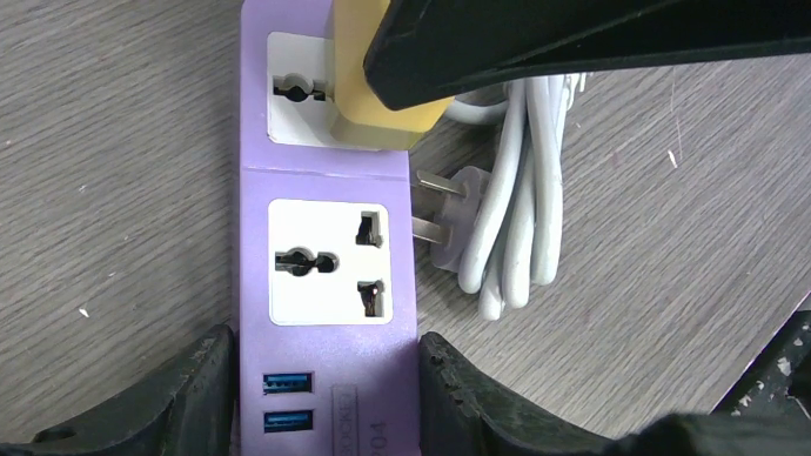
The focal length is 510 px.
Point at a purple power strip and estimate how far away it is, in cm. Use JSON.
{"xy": [329, 341], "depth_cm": 13.3}
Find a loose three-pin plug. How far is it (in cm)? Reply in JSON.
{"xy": [446, 200], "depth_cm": 17.8}
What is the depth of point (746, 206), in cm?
24.2
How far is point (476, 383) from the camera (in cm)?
10.2
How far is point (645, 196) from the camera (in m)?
0.22
